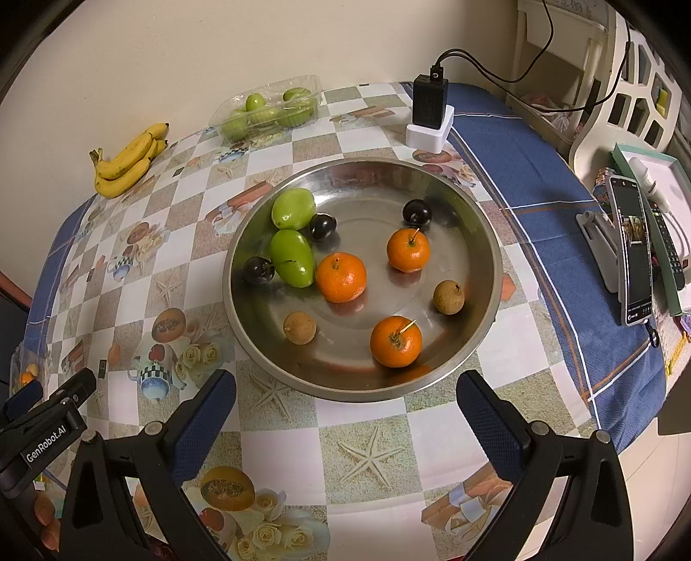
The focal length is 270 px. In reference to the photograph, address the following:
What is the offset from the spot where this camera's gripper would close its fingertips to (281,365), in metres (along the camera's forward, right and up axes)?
(0.049, -0.045, -0.012)

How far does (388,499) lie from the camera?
0.14 m

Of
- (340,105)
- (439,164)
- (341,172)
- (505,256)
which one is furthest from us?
(340,105)

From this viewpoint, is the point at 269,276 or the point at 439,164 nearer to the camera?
the point at 269,276

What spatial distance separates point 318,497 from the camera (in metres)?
0.15

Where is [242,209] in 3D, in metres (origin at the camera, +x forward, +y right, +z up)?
(0.288, -0.121, 0.105)

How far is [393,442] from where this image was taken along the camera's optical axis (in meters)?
0.17

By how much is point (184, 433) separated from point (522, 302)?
0.825 ft

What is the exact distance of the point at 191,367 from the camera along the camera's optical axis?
212 millimetres

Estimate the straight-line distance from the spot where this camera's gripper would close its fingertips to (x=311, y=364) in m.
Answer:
0.07

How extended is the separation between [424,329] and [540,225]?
189 mm

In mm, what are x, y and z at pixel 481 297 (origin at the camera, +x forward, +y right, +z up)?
(184, 106, -1)

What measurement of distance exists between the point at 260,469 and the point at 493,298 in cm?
21.9

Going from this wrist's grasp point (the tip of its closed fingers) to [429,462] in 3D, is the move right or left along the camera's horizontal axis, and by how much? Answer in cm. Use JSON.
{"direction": "right", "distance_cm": 5.8}

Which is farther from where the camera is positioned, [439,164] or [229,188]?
[229,188]

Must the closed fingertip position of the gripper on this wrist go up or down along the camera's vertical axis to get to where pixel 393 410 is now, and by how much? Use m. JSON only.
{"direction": "down", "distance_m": 0.047}

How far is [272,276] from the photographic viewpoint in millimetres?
222

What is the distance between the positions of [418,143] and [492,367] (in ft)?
0.91

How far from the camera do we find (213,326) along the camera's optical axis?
22.8cm

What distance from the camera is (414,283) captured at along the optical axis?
221 millimetres

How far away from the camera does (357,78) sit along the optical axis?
0.40 m

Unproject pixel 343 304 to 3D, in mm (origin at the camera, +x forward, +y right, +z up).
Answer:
(221, 0, -7)

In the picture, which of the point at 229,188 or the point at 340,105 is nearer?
the point at 229,188

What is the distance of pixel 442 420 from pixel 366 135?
35.5 centimetres

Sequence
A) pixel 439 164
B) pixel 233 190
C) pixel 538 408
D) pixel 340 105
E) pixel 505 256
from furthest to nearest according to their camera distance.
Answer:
pixel 340 105, pixel 233 190, pixel 439 164, pixel 505 256, pixel 538 408

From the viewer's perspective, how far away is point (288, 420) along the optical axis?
18.5 cm

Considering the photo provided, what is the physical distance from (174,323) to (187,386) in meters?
0.07
